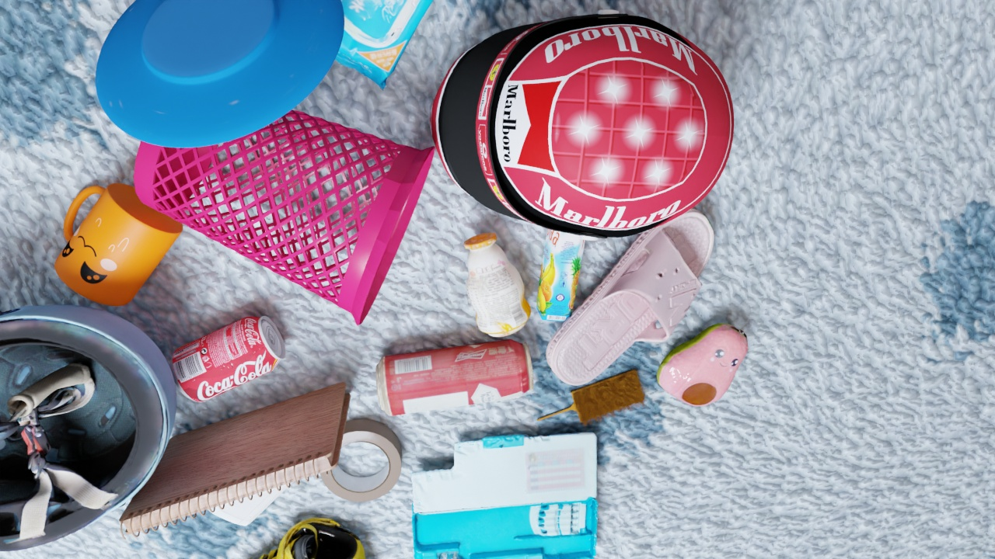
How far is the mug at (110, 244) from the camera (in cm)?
71.1
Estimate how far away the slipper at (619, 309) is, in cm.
77.4
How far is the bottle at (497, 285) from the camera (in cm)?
76.9
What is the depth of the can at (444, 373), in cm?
79.4
